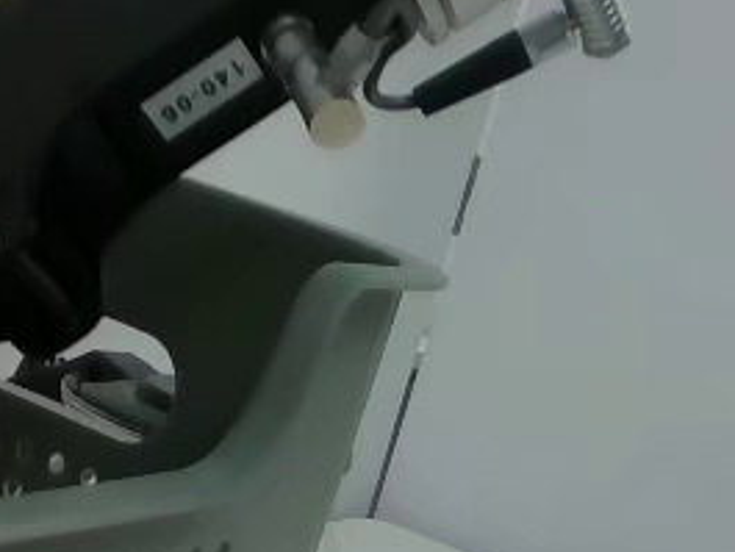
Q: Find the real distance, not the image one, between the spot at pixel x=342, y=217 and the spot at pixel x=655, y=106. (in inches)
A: 7.3 inches
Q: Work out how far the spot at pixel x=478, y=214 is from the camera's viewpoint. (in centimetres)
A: 91.0 centimetres
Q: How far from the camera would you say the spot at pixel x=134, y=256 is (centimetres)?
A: 39.2 centimetres
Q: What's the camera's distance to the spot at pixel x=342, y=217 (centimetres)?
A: 79.8 centimetres
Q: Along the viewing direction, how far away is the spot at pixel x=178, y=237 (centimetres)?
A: 38.6 centimetres
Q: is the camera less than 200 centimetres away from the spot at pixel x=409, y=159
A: Yes
